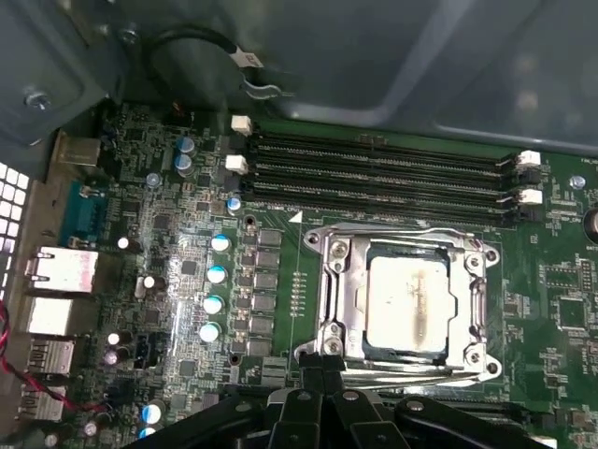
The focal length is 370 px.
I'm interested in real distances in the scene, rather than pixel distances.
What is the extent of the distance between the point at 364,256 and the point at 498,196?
0.270ft

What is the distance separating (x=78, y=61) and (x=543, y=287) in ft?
0.765

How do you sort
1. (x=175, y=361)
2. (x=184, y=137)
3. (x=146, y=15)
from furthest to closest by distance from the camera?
(x=184, y=137) > (x=175, y=361) > (x=146, y=15)

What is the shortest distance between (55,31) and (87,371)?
139 mm

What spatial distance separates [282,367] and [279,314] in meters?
0.024

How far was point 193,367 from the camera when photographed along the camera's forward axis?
17.2 cm

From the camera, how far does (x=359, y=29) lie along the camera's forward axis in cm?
13.7

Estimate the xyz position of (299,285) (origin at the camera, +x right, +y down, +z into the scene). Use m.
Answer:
(0.000, 0.028, 0.183)

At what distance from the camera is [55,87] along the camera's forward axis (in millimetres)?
121

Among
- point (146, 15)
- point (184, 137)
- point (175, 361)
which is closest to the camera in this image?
point (146, 15)

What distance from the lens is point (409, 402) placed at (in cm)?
10.8

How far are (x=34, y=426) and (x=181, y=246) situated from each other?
0.095 metres

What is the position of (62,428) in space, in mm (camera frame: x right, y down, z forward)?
(-102, 86, 157)

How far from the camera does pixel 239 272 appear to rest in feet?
0.597

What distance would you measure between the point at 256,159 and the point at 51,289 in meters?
0.105

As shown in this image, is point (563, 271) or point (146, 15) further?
point (563, 271)

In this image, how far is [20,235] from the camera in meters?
0.141

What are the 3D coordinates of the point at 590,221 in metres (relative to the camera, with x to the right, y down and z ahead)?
(0.160, -0.004, 0.201)

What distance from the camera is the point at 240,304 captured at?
0.179m

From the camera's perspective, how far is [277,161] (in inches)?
7.47

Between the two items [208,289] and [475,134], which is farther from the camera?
[475,134]

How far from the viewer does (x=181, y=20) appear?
13.7 cm
